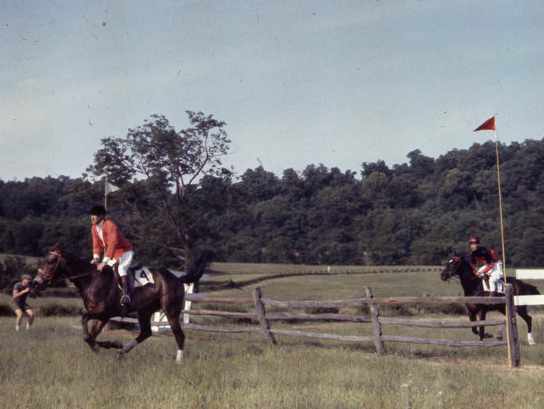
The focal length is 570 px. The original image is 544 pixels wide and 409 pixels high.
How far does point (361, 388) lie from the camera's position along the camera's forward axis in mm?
7716

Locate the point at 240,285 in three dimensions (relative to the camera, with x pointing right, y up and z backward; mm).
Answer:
(-2885, -7291, -51678)

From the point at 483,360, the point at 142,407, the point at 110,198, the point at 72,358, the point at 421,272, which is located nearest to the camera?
the point at 142,407

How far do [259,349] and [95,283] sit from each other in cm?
362

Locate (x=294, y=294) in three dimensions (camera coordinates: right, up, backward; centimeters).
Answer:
(174, -703, -4445)

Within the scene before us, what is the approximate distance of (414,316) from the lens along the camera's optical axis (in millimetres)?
26444

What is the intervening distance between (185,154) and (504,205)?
50.4 metres

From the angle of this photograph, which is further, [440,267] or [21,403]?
[440,267]

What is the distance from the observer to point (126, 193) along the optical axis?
4381 centimetres

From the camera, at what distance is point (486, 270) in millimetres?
14298

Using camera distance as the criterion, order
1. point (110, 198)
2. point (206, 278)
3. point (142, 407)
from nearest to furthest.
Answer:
point (142, 407) → point (206, 278) → point (110, 198)

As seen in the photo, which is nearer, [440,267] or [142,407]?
[142,407]

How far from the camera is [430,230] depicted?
255 ft

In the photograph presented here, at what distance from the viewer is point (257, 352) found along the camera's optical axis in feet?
36.5

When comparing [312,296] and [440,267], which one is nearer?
[312,296]

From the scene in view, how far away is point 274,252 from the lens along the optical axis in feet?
261

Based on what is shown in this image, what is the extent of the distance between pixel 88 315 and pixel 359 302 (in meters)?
5.75

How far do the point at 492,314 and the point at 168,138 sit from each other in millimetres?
28463

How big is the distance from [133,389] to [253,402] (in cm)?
164

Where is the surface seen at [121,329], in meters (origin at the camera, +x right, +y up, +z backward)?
(-4.32, -3.59, -16.51)

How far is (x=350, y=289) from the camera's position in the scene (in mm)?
48867

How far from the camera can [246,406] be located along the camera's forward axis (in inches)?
255

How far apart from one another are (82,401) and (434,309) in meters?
24.8
